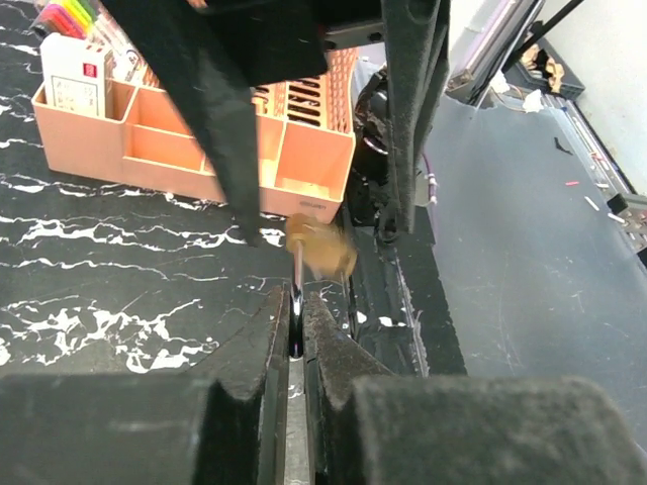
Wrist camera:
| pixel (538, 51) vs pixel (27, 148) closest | pixel (27, 148) |
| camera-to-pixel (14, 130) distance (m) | 0.473 |
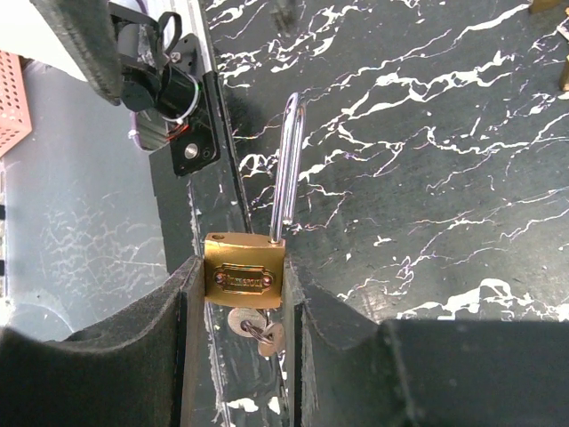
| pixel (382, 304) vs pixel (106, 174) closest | pixel (382, 304) |
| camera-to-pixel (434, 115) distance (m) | 0.360 |
